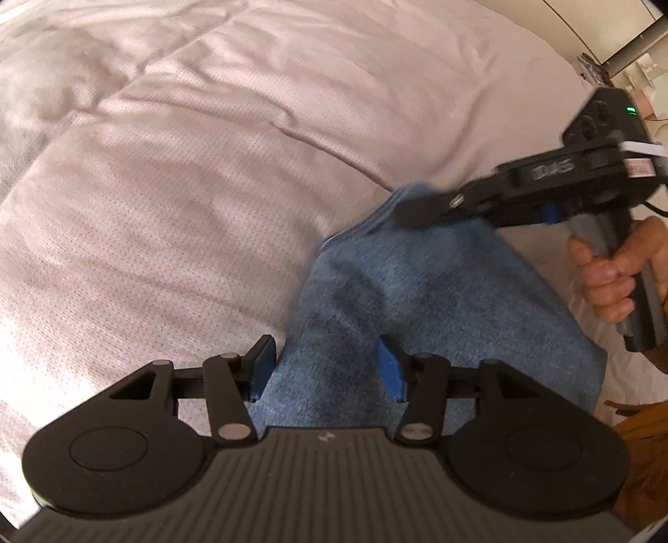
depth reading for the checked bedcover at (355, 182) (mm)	no checked bedcover in this image
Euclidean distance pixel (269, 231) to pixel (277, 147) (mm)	69
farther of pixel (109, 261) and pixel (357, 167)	pixel (357, 167)
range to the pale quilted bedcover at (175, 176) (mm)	181
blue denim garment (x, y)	(439, 318)
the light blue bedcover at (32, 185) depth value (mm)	not in frame
